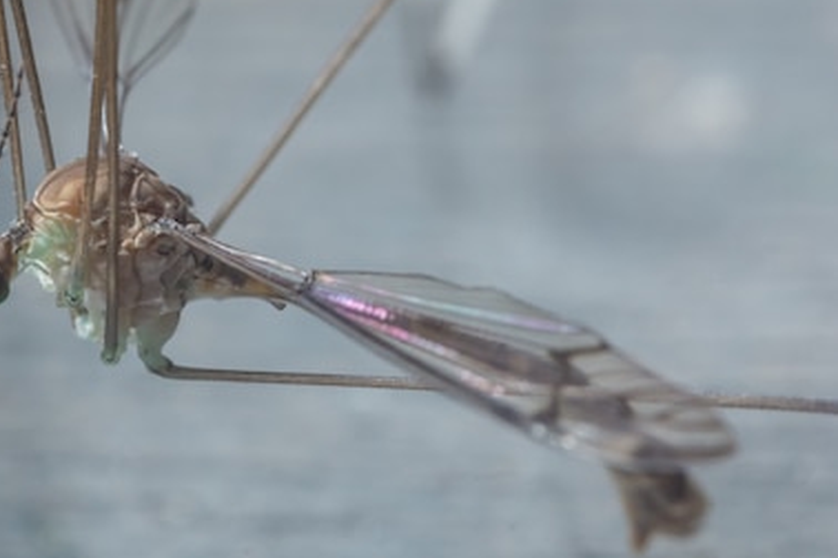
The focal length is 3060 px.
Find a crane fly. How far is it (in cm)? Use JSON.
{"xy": [393, 317], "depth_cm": 5.6}
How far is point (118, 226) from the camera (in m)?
0.059
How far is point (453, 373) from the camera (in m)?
0.054
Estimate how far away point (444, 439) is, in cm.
6.0
